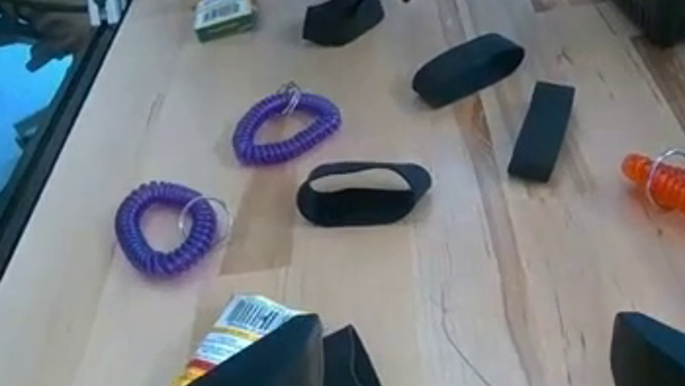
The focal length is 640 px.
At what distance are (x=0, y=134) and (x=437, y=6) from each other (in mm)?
1831

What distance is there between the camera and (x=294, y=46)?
396mm

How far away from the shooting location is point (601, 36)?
1.123 ft

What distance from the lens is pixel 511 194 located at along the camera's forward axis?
0.890 feet

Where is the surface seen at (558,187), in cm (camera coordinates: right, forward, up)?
(9.5, 26.9, 0.3)

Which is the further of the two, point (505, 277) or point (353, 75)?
point (353, 75)

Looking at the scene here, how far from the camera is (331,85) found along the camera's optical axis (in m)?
0.359

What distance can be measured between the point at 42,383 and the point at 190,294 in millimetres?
62

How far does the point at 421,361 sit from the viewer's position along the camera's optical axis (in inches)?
8.77

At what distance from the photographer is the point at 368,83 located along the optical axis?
0.352 meters

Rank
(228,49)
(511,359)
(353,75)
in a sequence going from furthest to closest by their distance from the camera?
(228,49)
(353,75)
(511,359)

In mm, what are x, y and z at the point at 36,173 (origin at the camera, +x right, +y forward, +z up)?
(-158, 352, 10)

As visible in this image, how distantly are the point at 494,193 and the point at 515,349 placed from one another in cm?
8.0

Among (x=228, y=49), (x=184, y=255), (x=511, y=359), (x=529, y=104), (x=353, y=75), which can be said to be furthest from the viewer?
(x=228, y=49)

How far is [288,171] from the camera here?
312mm

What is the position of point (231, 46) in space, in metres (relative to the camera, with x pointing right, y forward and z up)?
(-0.067, 0.410, 0.091)

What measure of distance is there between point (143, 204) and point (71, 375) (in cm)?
8.5

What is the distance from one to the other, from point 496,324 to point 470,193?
2.75 inches

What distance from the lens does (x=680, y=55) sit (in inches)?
12.49

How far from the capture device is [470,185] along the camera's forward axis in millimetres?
280

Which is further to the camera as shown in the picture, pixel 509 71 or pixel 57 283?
pixel 509 71

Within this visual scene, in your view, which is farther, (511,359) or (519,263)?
(519,263)

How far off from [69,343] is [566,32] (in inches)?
11.53
